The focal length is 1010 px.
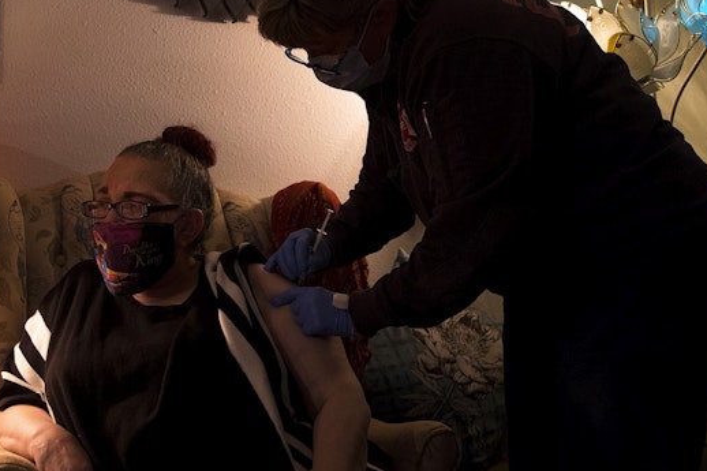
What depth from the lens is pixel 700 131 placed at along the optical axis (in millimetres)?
2564

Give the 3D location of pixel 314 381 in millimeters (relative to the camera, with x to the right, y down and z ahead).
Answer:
(-61, 226, 1559)

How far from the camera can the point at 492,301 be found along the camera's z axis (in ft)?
7.77

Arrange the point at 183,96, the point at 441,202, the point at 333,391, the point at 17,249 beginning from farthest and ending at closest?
the point at 183,96, the point at 17,249, the point at 333,391, the point at 441,202

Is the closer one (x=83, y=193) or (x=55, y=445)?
(x=55, y=445)

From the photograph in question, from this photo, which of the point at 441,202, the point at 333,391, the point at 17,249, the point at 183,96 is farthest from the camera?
the point at 183,96

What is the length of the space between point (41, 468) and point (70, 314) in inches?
11.0

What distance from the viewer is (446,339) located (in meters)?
2.05

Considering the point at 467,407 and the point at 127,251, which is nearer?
the point at 127,251

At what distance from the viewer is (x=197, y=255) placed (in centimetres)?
170

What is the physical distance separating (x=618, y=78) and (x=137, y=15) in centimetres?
125

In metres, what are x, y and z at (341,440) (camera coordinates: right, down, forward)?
(-0.02, 0.30, 1.46)

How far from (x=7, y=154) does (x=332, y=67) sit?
3.28 ft

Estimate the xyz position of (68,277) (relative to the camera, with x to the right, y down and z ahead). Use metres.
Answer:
(-0.48, 0.07, 1.67)

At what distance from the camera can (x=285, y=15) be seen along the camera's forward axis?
1.36 metres

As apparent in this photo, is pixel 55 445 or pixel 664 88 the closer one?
pixel 55 445

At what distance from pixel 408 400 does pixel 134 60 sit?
97cm

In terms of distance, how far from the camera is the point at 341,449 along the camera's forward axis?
1452mm

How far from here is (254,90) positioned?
235 centimetres

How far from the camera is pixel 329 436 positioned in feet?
4.83

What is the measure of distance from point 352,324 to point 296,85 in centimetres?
108

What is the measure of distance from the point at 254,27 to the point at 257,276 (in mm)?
912

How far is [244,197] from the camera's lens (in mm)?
2146
